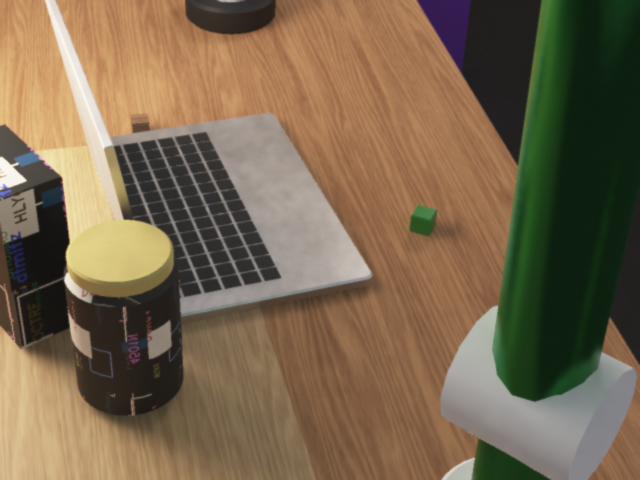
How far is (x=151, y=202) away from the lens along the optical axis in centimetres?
114.8

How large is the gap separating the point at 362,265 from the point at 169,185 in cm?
22.8

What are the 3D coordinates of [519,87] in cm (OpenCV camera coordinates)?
(49.8, -38.1, 286.7)

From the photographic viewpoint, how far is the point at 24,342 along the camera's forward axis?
98.6 cm

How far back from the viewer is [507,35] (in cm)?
309.1

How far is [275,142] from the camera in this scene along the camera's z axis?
1.245 m

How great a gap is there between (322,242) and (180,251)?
0.136 m

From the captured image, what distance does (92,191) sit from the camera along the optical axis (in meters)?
1.179

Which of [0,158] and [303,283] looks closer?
[0,158]

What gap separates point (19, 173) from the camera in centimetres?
92.2

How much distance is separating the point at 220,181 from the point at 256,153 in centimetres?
6.6

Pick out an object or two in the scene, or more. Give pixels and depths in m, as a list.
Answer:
- jar [125,317]: 0.861 m
- laptop [221,204]: 1.148 m

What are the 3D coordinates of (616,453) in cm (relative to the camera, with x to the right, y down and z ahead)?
(23.8, 17.1, 92.1)

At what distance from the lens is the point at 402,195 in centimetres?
119.8

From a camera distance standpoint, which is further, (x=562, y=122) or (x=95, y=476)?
(x=95, y=476)

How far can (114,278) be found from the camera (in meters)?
0.849

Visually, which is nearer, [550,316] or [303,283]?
[550,316]

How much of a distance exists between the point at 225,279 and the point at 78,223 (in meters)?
0.180
